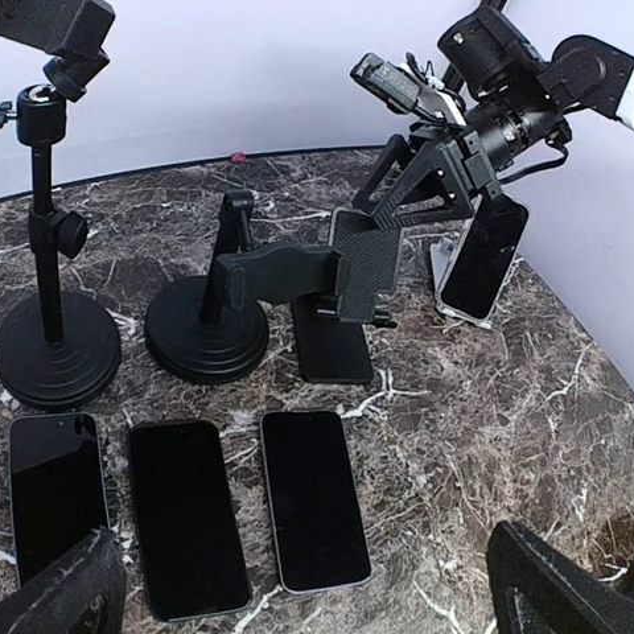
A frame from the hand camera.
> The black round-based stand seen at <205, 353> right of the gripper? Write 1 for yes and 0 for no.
0
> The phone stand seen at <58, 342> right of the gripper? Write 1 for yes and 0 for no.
0
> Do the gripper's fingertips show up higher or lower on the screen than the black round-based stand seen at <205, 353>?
lower
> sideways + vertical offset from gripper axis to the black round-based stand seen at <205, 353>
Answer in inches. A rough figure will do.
left: 3 and down: 4
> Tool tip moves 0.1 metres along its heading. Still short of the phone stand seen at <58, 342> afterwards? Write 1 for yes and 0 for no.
1
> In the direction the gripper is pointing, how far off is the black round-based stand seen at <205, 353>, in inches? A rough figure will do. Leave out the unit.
10
